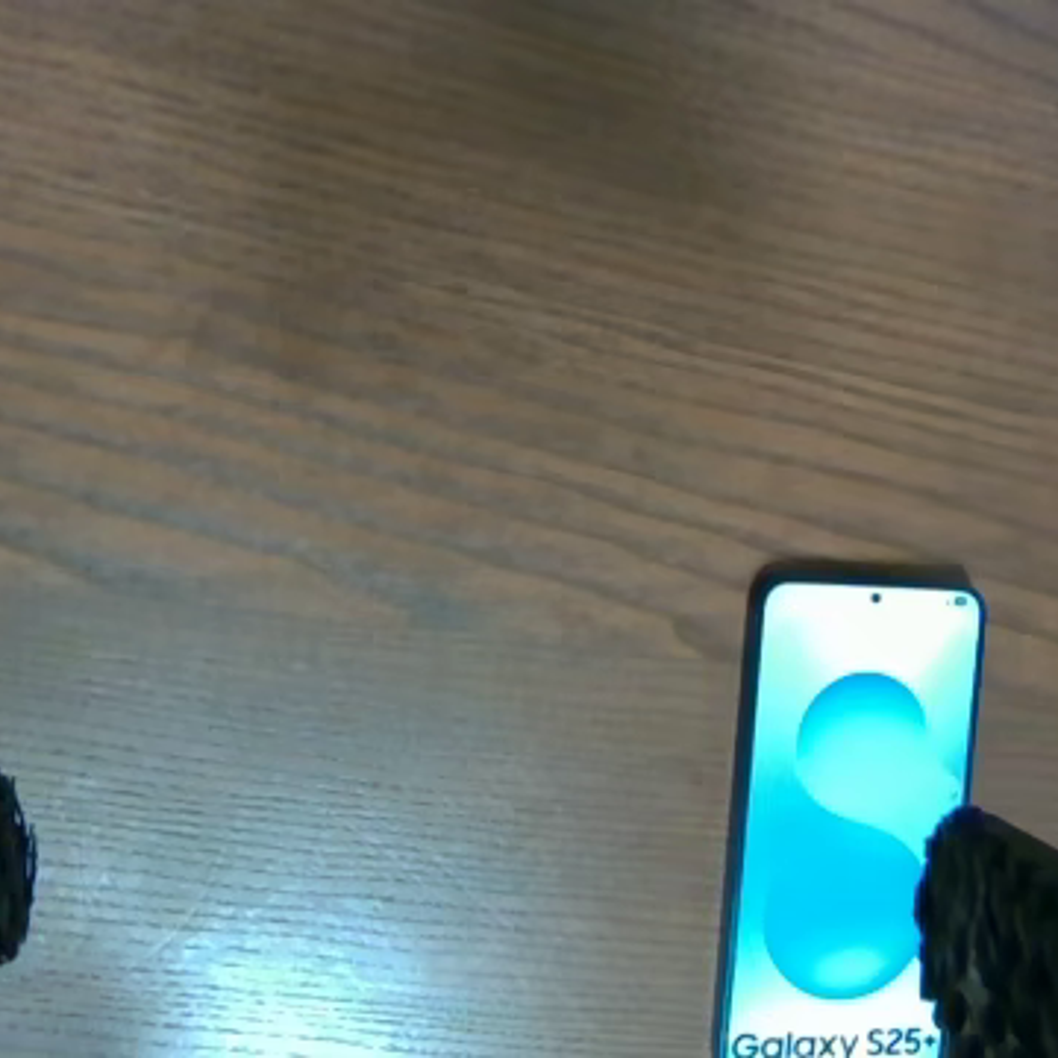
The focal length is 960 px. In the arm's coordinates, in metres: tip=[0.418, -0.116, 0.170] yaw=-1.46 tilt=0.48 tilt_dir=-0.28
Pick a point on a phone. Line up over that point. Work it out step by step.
Phone: at (862, 656)
Spot straight below the gripper: (346, 638)
Error right in the image ~ 0.153 m
Error up in the image ~ -0.006 m
Image right, in the arm's axes = (cos(yaw), sin(yaw)) = (cos(-1.46), sin(-1.46)) = (0.111, -0.994)
Image up, in the arm's axes = (-sin(yaw), cos(yaw)) = (0.994, 0.111)
Move = error right * image right + error up * image up = 0.153 * (0.111, -0.994) + (-0.006) * (0.994, 0.111) = (0.011, -0.153) m
Goal = tip + move = (0.418, -0.116) + (0.011, -0.153) = (0.429, -0.269) m
Distance to move = sqrt(0.011**2 + (-0.153)**2) = 0.153 m
Lined up to begin with (within 0.02 m)? 0.153 >= 0.02, so no
